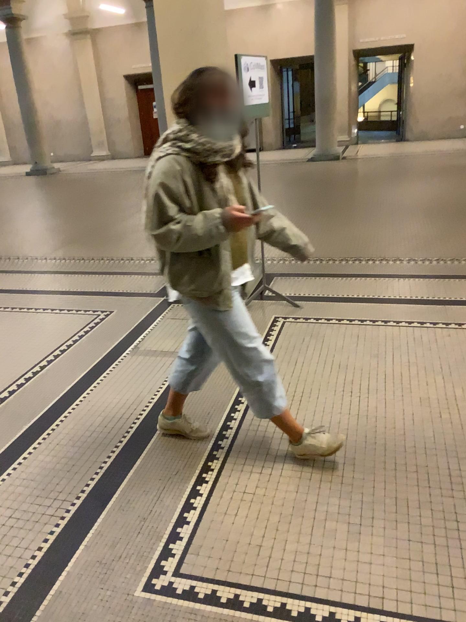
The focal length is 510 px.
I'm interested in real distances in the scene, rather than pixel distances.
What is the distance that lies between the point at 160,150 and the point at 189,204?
22cm

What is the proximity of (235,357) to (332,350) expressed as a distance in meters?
1.31

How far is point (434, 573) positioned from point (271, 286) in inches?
117

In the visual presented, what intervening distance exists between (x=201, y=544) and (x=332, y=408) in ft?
3.52

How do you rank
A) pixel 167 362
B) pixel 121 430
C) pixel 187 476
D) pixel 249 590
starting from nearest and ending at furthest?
pixel 249 590
pixel 187 476
pixel 121 430
pixel 167 362

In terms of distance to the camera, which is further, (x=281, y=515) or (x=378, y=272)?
(x=378, y=272)

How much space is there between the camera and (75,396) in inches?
120

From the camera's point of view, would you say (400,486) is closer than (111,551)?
No

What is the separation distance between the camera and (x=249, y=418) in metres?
2.68

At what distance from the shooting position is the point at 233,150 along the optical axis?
1.98 m

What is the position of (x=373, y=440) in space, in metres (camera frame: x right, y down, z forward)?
(0.67, 0.64, 2.44)

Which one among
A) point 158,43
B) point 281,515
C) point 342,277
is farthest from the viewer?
point 342,277

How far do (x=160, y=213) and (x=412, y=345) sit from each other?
2.07 m

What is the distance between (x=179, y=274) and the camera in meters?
2.00

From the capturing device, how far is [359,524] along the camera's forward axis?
1964 mm

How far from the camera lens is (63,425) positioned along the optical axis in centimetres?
276

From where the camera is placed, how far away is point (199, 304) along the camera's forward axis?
204 centimetres

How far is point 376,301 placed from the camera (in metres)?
3.99

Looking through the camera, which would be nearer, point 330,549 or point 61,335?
point 330,549

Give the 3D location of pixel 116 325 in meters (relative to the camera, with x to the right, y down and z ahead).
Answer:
(-0.89, 0.16, 3.96)

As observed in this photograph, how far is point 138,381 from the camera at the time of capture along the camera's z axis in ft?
10.2

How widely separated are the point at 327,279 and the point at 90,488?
290 cm

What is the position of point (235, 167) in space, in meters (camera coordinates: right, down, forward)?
(0.01, -0.56, 2.09)
